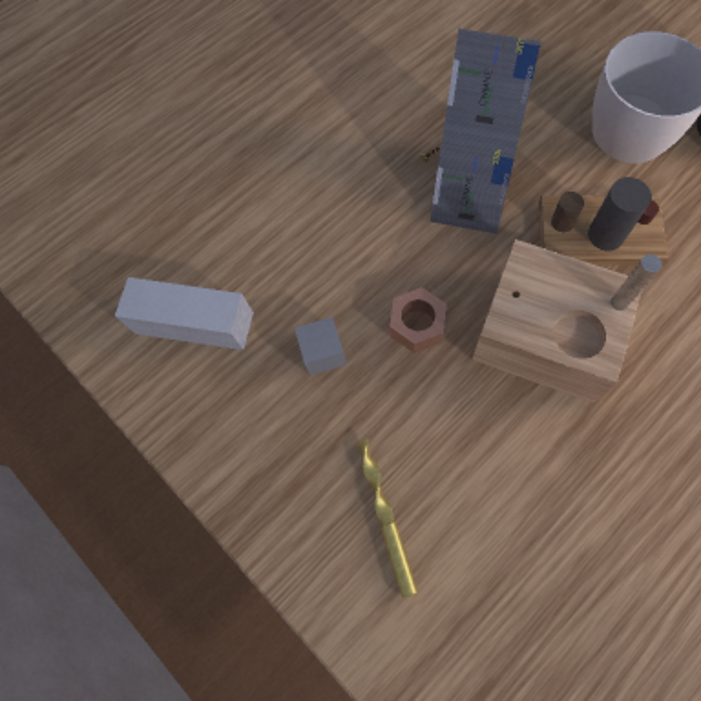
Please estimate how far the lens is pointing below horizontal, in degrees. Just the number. 70
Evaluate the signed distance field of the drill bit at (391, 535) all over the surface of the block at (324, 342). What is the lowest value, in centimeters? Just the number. 5.9
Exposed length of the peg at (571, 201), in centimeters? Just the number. 2.8
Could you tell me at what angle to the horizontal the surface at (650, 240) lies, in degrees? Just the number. 0
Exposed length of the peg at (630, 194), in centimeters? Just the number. 5.3
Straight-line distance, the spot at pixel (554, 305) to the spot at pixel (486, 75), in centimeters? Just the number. 16.1
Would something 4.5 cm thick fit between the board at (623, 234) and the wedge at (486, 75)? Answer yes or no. No
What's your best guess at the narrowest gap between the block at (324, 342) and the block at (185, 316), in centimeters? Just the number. 4.0
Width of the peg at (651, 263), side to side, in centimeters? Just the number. 1.2
